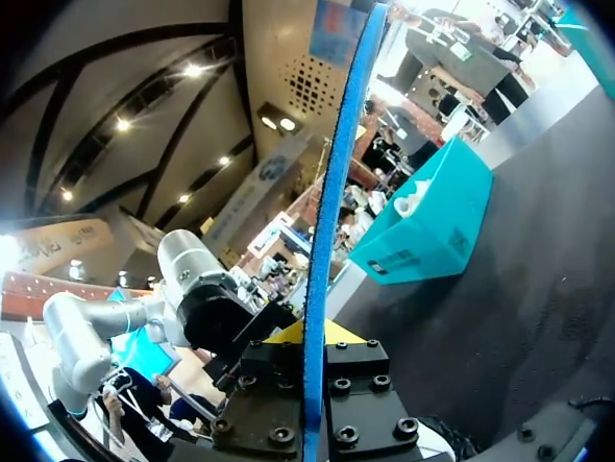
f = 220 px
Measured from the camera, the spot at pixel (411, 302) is 0.40 m away.
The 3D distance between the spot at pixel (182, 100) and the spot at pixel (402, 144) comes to 4.80 m.
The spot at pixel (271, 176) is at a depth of 6.71 m.
